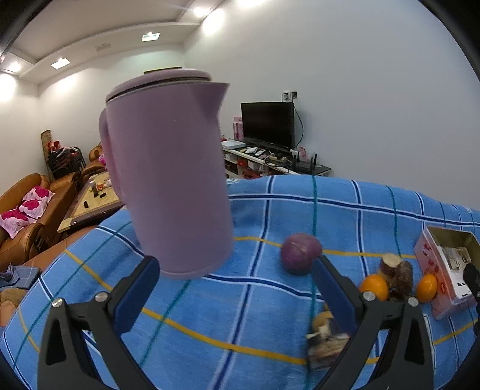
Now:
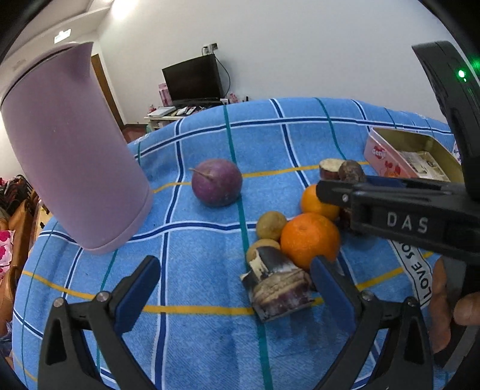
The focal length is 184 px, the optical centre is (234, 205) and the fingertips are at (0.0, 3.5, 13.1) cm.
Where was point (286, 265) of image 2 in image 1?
[343, 333]
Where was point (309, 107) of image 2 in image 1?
[382, 196]
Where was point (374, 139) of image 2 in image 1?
[426, 237]
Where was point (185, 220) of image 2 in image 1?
[268, 279]
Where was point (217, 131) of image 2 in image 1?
[305, 202]
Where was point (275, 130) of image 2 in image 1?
[351, 214]
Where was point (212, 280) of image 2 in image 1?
[283, 334]
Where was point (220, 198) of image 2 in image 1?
[302, 268]
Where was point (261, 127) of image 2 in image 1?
[341, 209]
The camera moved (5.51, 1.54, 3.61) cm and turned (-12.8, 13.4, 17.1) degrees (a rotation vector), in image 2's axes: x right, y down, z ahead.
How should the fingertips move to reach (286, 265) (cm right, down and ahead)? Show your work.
Same point in image 1: (343, 333)
Lens distortion: too large to triangulate
Depth ~ 10.6 cm
Right of the camera ~ 3.2 cm
Down from the camera ~ 3.7 cm
Offset = (right, down, depth) - fingertips = (3.2, 3.7, 10.6) - (0.0, 3.5, 13.1) = (3.2, 0.2, -2.5) cm
Between the fingers? maybe
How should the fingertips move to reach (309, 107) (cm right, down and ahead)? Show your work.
Same point in image 1: (382, 196)
Lens distortion: too large to triangulate
Depth ~ 24.0 cm
Right of the camera ~ 11.7 cm
Down from the camera ~ -15.4 cm
Offset = (right, down, depth) - fingertips = (11.7, -15.4, 24.0) - (0.0, 3.5, 13.1) = (11.7, -18.9, 10.9) cm
Between the fingers? no
